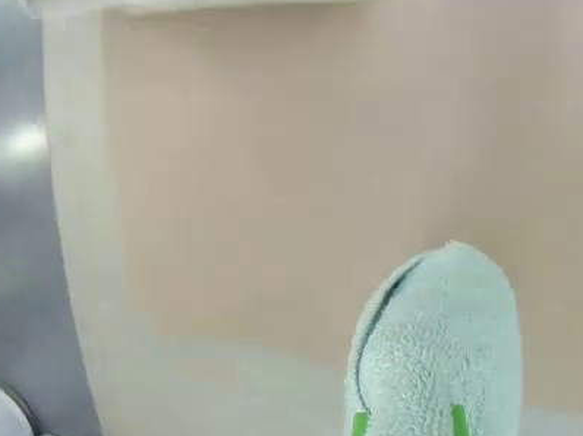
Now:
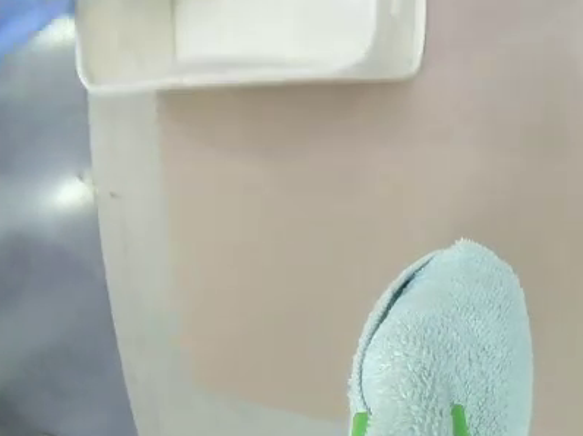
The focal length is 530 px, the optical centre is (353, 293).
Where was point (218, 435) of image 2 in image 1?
[170, 381]
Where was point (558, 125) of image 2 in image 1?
[526, 43]
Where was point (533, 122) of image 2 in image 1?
[500, 38]
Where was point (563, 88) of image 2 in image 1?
[533, 5]
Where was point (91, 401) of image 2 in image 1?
[43, 348]
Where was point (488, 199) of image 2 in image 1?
[448, 118]
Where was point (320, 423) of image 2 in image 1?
[272, 368]
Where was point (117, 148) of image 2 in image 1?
[71, 86]
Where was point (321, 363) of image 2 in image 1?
[267, 293]
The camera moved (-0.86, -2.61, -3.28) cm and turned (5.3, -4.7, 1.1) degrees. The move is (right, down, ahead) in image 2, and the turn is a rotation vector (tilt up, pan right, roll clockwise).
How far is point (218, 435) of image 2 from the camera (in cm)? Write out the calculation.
Same point in image 1: (170, 381)
Lens distortion: too large to triangulate
Estimated depth ≈ 199.1 cm
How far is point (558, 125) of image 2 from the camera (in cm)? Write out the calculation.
Same point in image 1: (526, 43)
Lens distortion: too large to triangulate
Estimated depth ≈ 42.8 cm
